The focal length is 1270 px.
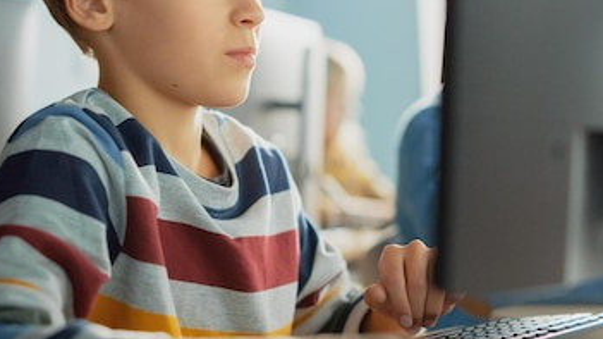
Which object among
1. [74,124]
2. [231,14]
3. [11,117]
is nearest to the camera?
[74,124]

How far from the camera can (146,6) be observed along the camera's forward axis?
1.12 m

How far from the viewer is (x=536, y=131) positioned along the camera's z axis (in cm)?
70

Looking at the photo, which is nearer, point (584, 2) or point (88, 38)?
point (584, 2)

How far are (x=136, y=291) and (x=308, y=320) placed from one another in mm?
294

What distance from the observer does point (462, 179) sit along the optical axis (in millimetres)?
658

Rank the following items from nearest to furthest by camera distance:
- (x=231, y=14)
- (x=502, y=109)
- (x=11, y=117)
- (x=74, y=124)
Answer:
(x=502, y=109)
(x=74, y=124)
(x=231, y=14)
(x=11, y=117)

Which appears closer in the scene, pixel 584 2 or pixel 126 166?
pixel 584 2

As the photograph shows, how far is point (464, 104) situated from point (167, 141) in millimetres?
534

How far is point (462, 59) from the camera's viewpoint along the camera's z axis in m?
0.65

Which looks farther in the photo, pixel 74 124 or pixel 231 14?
pixel 231 14

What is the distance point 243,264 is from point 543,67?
18.6 inches

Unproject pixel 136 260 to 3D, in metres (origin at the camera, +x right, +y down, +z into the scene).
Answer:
(-0.13, 0.07, 1.00)

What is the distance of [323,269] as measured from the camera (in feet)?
4.19

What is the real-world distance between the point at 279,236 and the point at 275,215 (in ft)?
0.08

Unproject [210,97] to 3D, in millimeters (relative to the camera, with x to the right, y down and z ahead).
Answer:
(-81, -64, 1127)

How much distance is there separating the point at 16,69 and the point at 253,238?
1.10 meters

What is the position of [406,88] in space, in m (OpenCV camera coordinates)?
(0.47, -0.36, 5.62)

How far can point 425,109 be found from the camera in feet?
6.70

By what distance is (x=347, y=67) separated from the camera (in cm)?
413

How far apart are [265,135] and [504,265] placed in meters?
1.53

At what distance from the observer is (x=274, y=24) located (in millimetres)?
2172

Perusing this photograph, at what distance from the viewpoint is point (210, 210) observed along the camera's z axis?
3.68ft
